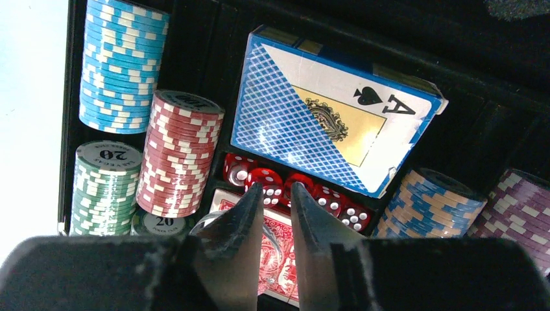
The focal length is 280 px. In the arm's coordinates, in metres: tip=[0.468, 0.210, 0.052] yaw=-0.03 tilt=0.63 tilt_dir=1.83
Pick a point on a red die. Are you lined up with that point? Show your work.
Red die: at (262, 175)
Spot straight below the gripper: (283, 176)
Gap right in the picture ≈ -0.012 m
Gap up in the picture ≈ 0.001 m
Picture right, in the arm's axes = (cos(yaw), sin(yaw)) = (cos(-0.03), sin(-0.03)) = (1.000, -0.030)
Picture up, in the arm's axes = (-sin(yaw), cos(yaw)) = (0.030, 1.000)
Move = gap right * picture right + gap up * picture up = -0.012 * (1.000, -0.030) + 0.001 * (0.030, 1.000) = (-0.012, 0.001) m
Goal = tip + move = (0.468, 0.210) + (-0.012, 0.001) = (0.456, 0.211) m
Distance to move = sqrt((-0.012)^2 + 0.001^2) = 0.012 m
Lined up (within 0.02 m)? 0.012 < 0.02, so yes
